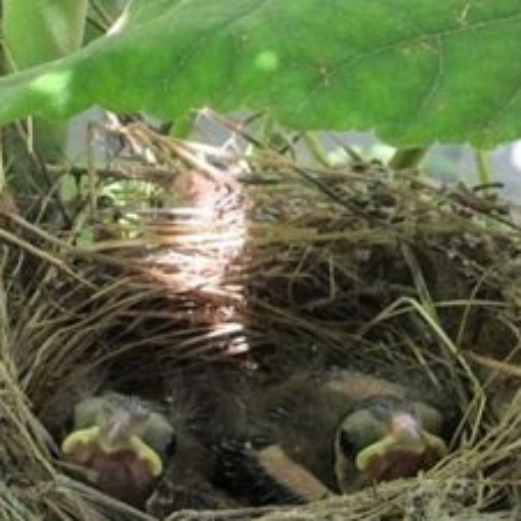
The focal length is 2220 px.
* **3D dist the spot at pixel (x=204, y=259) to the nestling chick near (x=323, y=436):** 4.1 centimetres
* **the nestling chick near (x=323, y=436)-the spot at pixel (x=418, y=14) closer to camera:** the spot at pixel (x=418, y=14)
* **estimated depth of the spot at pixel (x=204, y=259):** 38.0 centimetres
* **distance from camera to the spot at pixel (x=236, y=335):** 41.2 centimetres
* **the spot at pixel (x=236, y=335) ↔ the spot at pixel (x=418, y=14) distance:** 15.7 centimetres
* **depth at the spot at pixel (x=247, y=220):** 37.5 centimetres
